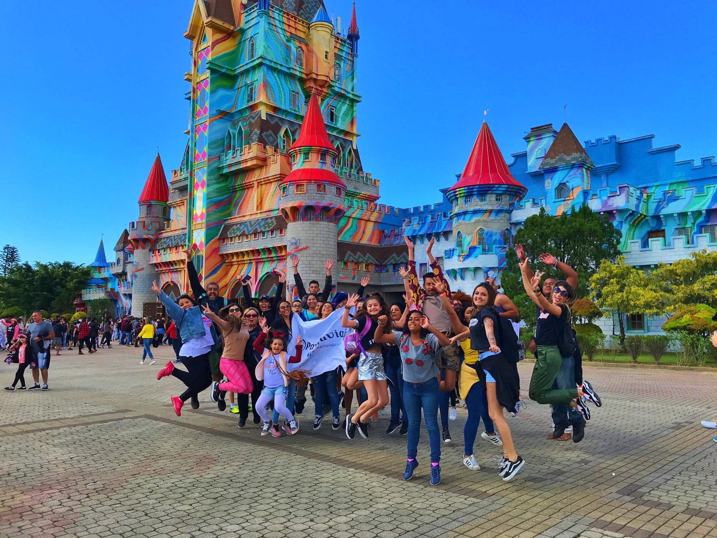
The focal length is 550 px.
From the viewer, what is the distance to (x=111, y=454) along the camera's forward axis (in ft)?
21.8

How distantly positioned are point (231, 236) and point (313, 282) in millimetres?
33003

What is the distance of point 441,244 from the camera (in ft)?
126

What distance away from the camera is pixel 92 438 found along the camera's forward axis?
7558mm

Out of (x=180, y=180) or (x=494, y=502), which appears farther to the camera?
(x=180, y=180)

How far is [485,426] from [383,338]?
2.18 m

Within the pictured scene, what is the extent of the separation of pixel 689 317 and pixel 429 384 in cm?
1741

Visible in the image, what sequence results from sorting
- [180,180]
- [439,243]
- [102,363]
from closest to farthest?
1. [102,363]
2. [439,243]
3. [180,180]

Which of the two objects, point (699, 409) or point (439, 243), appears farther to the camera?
point (439, 243)

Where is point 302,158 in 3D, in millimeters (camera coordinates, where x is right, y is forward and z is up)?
(-3690, 36653, 7310)

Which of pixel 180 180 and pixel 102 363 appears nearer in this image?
pixel 102 363

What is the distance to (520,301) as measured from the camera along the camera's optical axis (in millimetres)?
25368

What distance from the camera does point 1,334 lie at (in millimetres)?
30950

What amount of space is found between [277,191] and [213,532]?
36.8 metres

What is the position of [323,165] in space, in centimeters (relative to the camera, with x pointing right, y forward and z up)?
(-234, 3665, 684)

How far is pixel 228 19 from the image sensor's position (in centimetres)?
4502

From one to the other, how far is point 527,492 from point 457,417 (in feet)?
13.2

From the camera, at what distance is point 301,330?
8205 mm

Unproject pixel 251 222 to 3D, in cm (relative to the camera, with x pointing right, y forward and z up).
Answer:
(-793, 4107, 349)

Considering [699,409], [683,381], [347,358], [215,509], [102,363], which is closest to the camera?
[215,509]

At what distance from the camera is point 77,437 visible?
7.67 m

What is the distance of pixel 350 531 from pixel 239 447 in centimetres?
321

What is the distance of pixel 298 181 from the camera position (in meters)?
35.7
